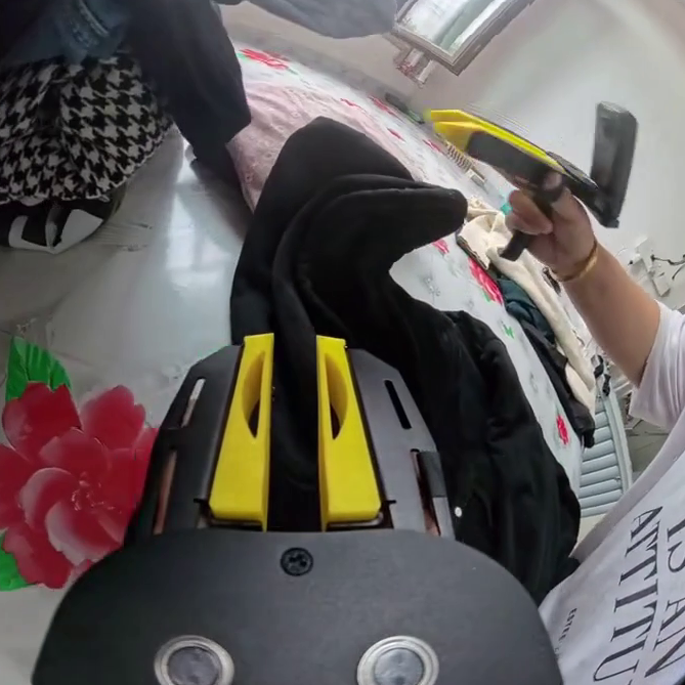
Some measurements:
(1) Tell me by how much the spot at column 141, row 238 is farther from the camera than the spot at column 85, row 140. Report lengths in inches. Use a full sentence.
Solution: Compared with the spot at column 85, row 140, the spot at column 141, row 238 is farther from the lens by 4.8 inches.
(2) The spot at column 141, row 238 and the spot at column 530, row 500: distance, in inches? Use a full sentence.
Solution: The Euclidean distance from the spot at column 141, row 238 to the spot at column 530, row 500 measures 21.6 inches.
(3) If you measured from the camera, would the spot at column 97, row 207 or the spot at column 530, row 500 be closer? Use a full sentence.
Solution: Of the spot at column 97, row 207 and the spot at column 530, row 500, nearest the camera position is the spot at column 97, row 207.
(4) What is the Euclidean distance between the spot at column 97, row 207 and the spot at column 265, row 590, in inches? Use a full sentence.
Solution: The distance from the spot at column 97, row 207 to the spot at column 265, row 590 is 10.6 inches.
